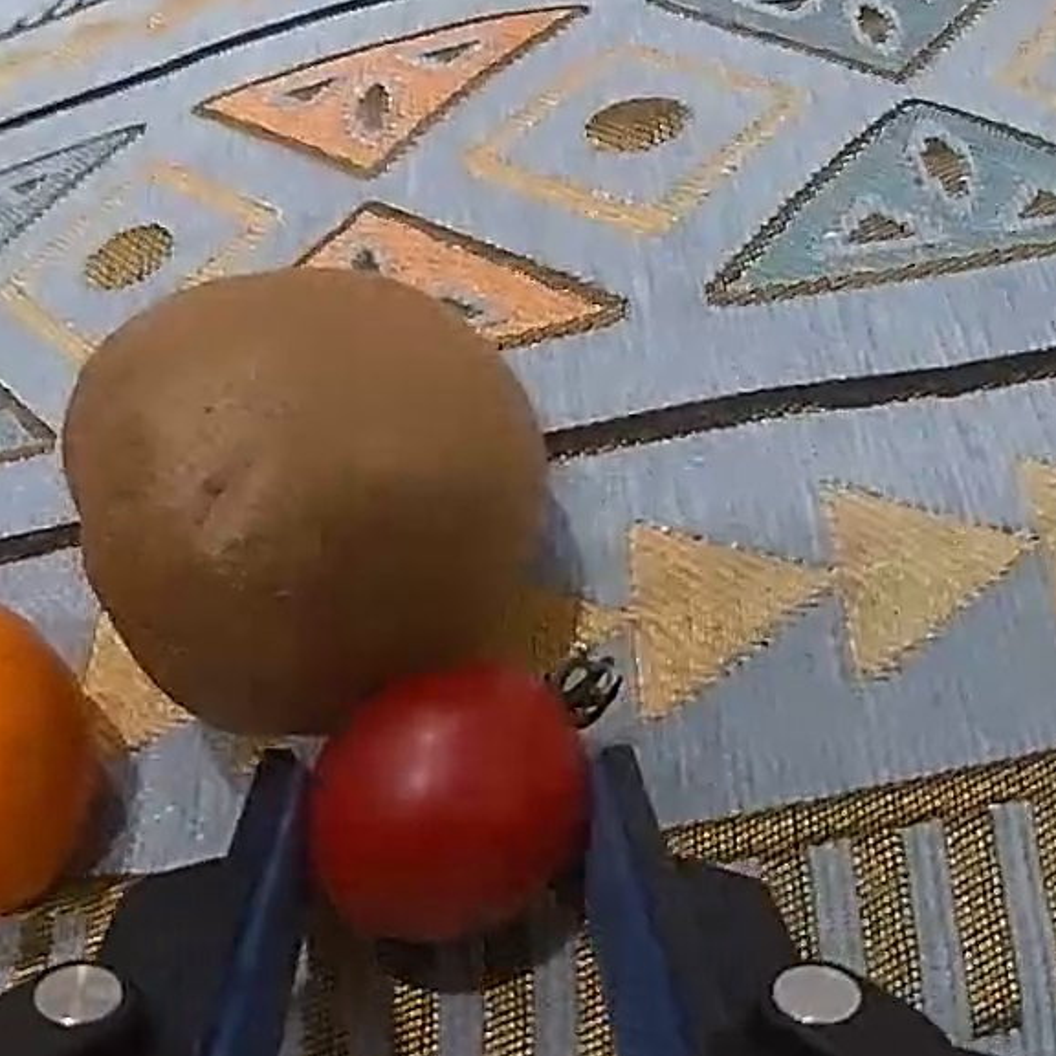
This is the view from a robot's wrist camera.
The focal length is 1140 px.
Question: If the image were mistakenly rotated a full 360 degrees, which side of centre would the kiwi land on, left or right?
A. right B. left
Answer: B

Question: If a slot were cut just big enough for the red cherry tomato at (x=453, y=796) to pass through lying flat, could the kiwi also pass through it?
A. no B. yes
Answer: A

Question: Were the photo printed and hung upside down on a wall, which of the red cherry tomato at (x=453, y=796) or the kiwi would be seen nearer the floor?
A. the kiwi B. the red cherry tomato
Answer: A

